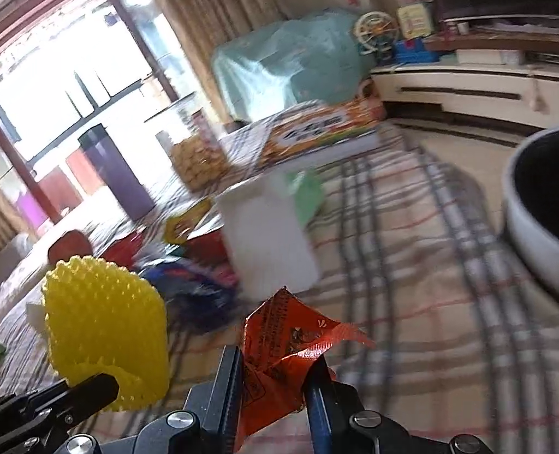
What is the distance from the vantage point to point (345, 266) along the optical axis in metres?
0.233

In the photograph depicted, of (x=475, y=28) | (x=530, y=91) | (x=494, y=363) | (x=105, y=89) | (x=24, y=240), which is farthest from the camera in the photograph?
(x=105, y=89)

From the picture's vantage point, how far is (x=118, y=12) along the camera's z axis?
2.088 meters

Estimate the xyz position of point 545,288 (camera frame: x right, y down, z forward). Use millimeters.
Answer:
(152, 29, 145)

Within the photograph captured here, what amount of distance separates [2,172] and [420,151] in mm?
3192

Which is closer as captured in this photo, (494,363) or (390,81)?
(494,363)

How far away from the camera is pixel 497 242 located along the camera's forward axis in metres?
0.167

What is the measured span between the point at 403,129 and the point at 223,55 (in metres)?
1.360

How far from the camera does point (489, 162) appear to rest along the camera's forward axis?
1119mm

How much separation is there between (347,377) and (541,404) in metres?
0.099

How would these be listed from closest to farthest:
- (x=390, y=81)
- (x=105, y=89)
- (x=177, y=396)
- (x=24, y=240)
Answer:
(x=177, y=396) → (x=390, y=81) → (x=24, y=240) → (x=105, y=89)

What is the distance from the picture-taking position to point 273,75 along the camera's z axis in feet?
5.924

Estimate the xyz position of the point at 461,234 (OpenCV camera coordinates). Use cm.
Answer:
(11.2, 0.2, 18.6)

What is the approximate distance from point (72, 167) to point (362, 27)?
3.428m

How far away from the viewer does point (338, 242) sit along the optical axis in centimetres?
25.0

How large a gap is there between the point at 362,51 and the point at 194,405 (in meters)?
2.032

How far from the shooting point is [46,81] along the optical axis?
2.920 meters

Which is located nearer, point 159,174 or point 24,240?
point 159,174

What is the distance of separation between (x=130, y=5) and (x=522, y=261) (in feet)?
11.076

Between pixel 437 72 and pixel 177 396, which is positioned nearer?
pixel 177 396

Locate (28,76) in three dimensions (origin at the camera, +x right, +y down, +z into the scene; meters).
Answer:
(-2.763, -1.818, 2.726)

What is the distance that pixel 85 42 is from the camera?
9.624ft

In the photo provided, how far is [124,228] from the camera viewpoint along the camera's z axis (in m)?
0.590
